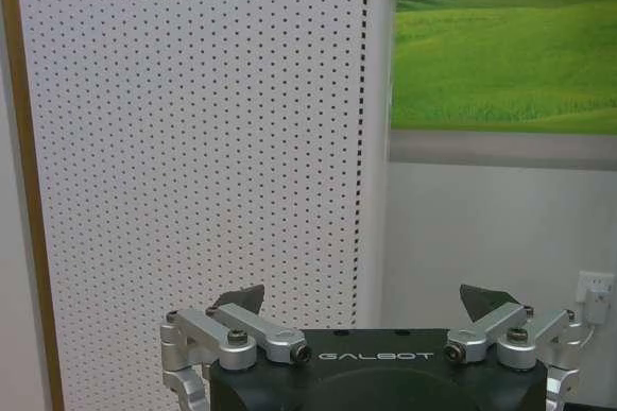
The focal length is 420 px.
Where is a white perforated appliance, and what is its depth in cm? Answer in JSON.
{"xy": [208, 71], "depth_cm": 57.3}
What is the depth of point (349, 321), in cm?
60.9
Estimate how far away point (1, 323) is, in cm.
75.8
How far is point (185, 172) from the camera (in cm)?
60.8
